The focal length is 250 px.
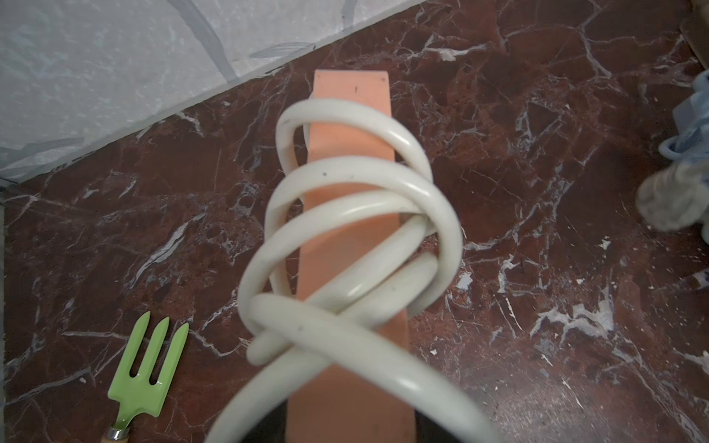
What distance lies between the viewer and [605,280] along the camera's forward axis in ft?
0.863

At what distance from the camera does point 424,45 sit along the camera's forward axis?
36.1cm

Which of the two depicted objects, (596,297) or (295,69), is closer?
(596,297)

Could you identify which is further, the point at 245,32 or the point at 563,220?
the point at 245,32

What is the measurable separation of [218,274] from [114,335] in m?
0.139

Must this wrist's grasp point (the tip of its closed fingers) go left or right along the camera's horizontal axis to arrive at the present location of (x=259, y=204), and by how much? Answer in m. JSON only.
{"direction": "left", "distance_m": 0.121}

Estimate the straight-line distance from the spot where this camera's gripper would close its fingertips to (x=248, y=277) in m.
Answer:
0.052

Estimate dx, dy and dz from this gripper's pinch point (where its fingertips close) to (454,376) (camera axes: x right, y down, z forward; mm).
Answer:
(104, 99, 158)

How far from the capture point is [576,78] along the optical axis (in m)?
0.326

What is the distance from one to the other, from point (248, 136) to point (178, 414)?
0.321 metres

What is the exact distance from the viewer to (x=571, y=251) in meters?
0.273

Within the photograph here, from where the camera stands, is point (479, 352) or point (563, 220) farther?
point (563, 220)

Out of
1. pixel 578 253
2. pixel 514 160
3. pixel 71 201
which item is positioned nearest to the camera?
pixel 578 253

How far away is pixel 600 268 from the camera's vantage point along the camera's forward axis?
266 millimetres

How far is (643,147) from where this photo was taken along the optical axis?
295mm

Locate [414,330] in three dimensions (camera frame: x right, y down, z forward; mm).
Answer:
(66, 111, 267)

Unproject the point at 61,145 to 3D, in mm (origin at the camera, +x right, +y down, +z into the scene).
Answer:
(-435, -105, 370)

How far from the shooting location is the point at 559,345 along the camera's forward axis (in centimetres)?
25.2

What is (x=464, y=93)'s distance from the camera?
1.100ft

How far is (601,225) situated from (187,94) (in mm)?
580

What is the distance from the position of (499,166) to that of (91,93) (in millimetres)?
546

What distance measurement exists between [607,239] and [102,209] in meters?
0.631

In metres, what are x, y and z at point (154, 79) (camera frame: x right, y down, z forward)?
(-0.285, -0.189, 0.356)

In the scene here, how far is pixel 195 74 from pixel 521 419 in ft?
1.876

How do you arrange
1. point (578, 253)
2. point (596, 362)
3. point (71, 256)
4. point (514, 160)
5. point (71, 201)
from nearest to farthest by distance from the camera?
point (596, 362) < point (578, 253) < point (514, 160) < point (71, 256) < point (71, 201)

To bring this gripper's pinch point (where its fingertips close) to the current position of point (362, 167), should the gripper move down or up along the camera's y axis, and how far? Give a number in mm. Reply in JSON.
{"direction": "up", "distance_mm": 64}

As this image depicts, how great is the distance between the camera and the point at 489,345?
0.846ft
